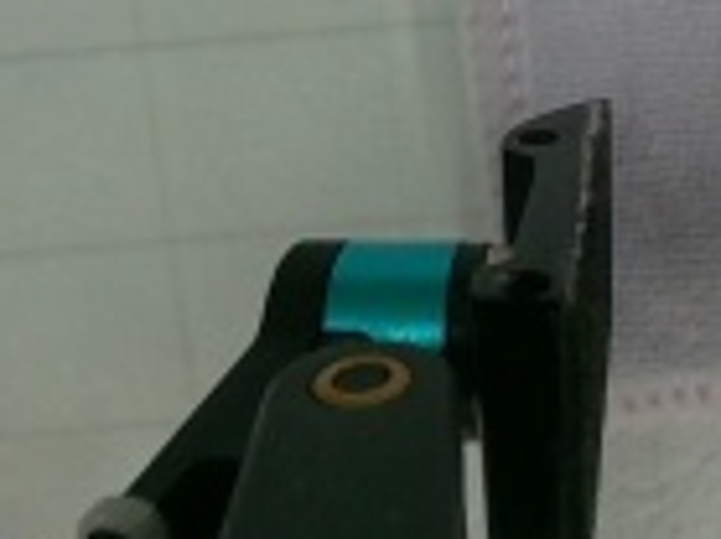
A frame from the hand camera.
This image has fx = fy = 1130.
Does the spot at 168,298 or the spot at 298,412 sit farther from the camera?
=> The spot at 168,298
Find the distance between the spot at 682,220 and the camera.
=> 11.2 centimetres
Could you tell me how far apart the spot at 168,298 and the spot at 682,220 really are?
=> 5.3 centimetres
